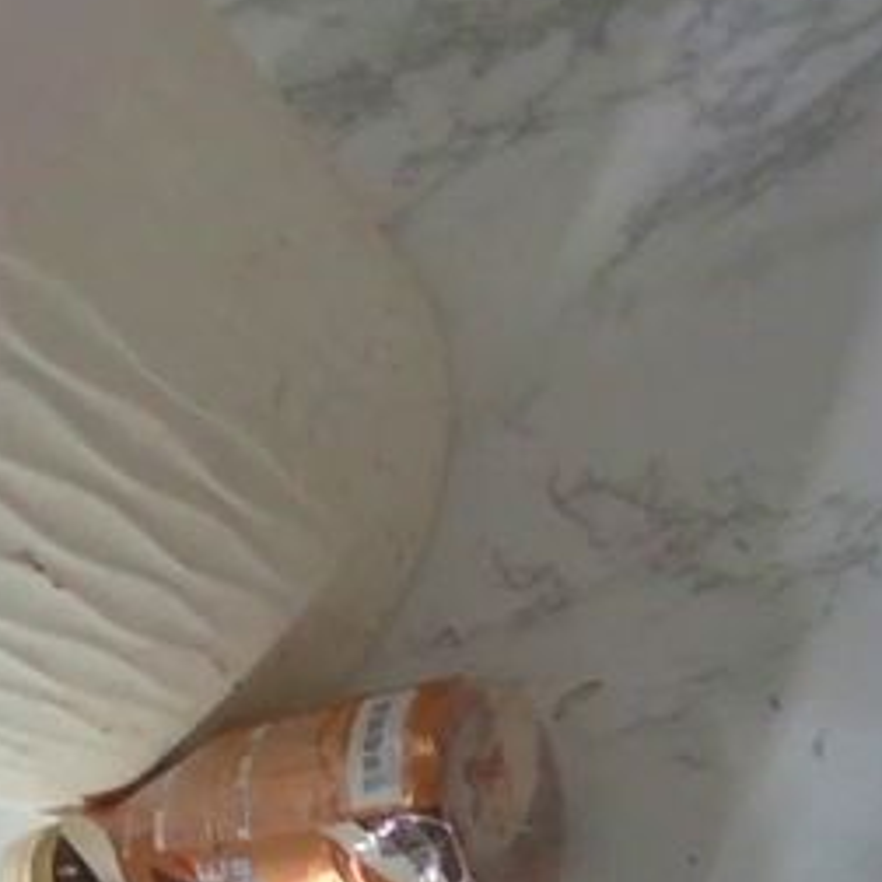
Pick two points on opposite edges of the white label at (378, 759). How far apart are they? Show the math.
Real span ≈ 2.6 cm
Endpoints: (373, 808), (385, 693)
Span in the image = √((385 − 373)² + (808 − 693)²) = 116 px
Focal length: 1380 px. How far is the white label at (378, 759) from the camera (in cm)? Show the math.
Depth = focal length × real span / span in the image = 1380 × 2.6 / 116 = 30.9 cm
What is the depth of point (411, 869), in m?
0.294
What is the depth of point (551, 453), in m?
0.374
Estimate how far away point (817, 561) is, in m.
0.322
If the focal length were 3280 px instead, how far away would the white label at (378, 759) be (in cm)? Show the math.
Depth = focal length × real span / span in the image = 3280 × 2.6 / 116 = 73.5 cm
